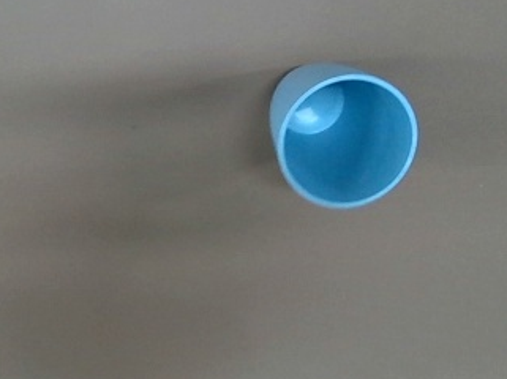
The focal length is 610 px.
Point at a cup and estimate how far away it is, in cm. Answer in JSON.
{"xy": [348, 136], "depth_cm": 41.3}
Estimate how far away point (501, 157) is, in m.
0.458
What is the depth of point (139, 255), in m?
0.484
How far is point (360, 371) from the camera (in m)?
0.531
